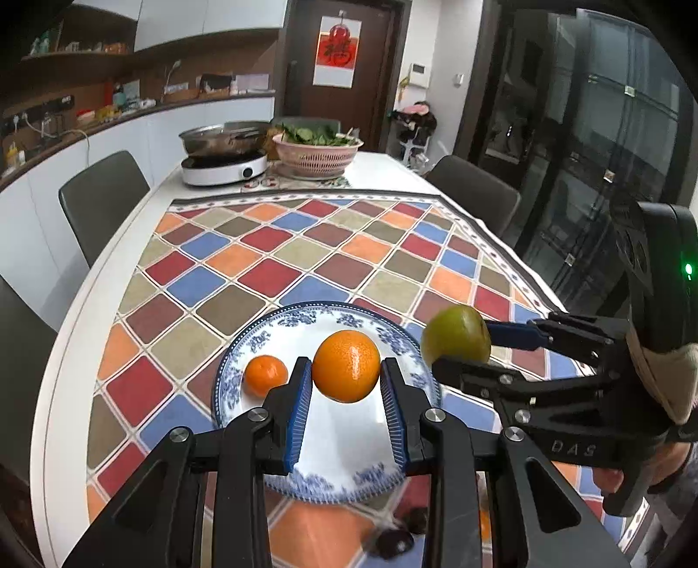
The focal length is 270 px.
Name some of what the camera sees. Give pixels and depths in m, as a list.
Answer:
- blue-and-white plate [262,341]: 0.269 m
- small tangerine [265,376]: 0.216 m
- induction cooker [225,168]: 0.547 m
- green apple [456,334]: 0.140 m

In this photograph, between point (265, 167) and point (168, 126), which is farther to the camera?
point (168, 126)

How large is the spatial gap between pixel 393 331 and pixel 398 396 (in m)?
0.209

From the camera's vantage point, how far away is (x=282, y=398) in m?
0.088

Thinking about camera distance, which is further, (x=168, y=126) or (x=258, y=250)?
(x=168, y=126)

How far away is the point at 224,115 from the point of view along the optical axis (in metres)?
1.303

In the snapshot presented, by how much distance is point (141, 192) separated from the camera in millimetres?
635

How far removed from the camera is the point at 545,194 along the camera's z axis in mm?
1068

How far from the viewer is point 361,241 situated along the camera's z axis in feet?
1.500

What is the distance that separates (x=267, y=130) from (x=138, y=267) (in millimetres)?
478

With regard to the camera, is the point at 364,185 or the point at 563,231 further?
the point at 563,231

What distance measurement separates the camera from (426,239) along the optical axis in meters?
0.497

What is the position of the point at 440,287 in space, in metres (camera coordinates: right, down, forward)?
(0.144, -0.015, 0.392)

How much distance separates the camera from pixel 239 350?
0.254 meters

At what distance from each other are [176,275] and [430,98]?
2308mm

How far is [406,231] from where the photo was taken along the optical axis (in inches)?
20.06

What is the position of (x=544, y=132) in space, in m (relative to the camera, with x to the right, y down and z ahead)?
(1.105, -0.919, 0.972)

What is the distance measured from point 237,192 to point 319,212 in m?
0.223
